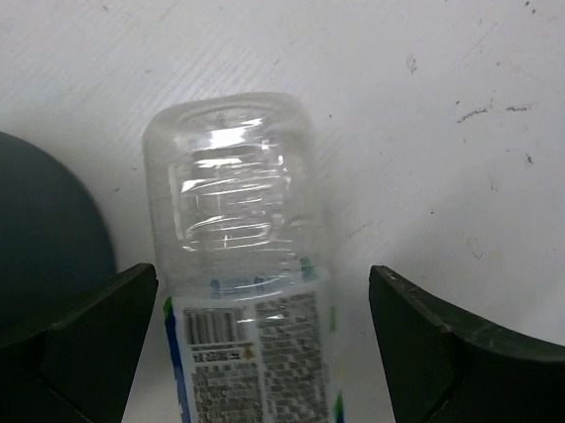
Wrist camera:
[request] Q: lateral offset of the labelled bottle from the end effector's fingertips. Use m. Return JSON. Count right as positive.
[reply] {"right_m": -0.009}
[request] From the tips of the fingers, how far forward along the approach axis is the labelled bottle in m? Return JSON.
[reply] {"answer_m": 0.016}
